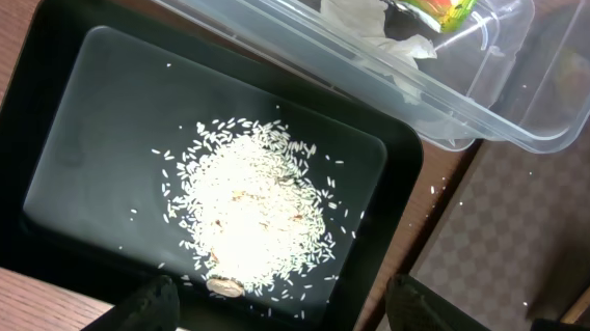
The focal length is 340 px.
the black tray near x=98, y=102 lateral position vs fingertips: left 13.6 cm
the black tray near x=98, y=102 above/below tool axis (wrist cam): up 1.0 cm
the black tray near x=98, y=102 offset from fingertips along pointing direction: 17.8 cm
